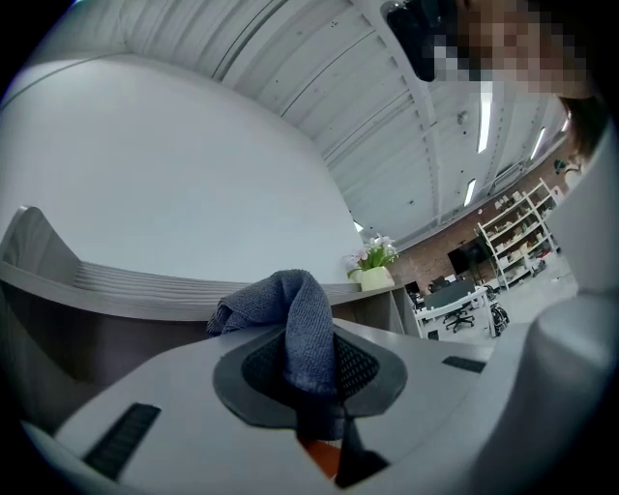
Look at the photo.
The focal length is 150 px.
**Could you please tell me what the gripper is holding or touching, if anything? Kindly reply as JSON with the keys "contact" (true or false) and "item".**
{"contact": true, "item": "dark blue-grey cloth"}

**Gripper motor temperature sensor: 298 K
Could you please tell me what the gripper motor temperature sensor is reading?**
298 K

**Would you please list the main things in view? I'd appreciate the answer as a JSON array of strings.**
["gripper", "blue-grey cloth", "potted flowers", "grey wooden shelf or ledge", "white wall", "ceiling lights", "white desk", "office chair", "white shelving unit", "person with blurred face"]

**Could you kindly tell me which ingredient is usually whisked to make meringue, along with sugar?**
Egg whites

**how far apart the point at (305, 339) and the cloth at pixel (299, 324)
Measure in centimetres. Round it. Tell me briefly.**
Going straight from the point at (305, 339) to the cloth at pixel (299, 324) covers 1 cm.

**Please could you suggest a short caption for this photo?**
Robot gripper with a cloth indoors

